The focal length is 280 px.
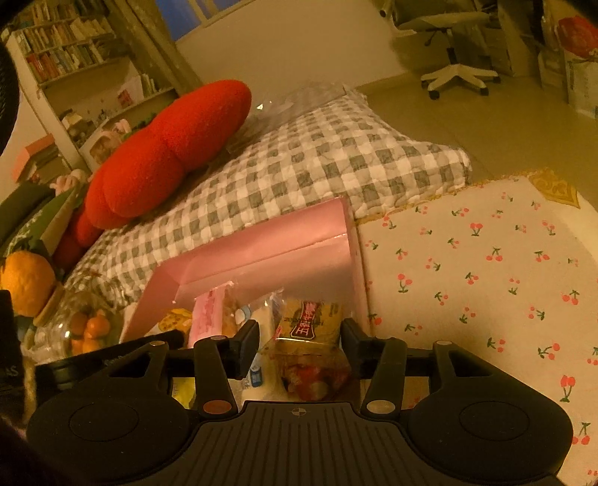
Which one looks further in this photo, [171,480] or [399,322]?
[399,322]

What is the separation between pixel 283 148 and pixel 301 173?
61 millimetres

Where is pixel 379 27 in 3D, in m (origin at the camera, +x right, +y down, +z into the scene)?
(0.556, -1.623, 1.403)

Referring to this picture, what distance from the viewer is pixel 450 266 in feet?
0.67

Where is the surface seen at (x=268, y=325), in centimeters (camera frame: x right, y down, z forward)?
(-2.4, 5.2, 20.8)

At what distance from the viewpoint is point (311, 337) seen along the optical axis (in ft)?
0.42

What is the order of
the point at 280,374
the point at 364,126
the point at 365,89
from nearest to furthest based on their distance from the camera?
the point at 280,374, the point at 364,126, the point at 365,89

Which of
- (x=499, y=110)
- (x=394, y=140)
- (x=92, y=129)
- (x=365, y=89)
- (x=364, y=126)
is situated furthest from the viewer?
(x=365, y=89)

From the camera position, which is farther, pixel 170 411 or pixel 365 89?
pixel 365 89

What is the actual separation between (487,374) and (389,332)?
0.426 ft

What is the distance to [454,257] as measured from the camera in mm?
207

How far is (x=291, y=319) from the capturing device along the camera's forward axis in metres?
0.14

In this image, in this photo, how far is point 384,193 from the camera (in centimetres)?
28.1

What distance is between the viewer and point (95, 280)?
0.39m

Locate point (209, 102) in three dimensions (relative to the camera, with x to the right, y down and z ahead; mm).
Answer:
(-129, -222, 341)

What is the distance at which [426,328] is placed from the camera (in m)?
0.18

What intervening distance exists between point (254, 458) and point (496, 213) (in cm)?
27.0

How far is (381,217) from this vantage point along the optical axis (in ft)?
0.93

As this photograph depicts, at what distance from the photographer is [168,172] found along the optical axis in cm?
34.7

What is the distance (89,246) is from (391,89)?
2.05 metres

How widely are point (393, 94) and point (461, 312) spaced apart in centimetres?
192.7

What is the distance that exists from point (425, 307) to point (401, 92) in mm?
1923

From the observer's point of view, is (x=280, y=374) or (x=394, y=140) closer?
(x=280, y=374)
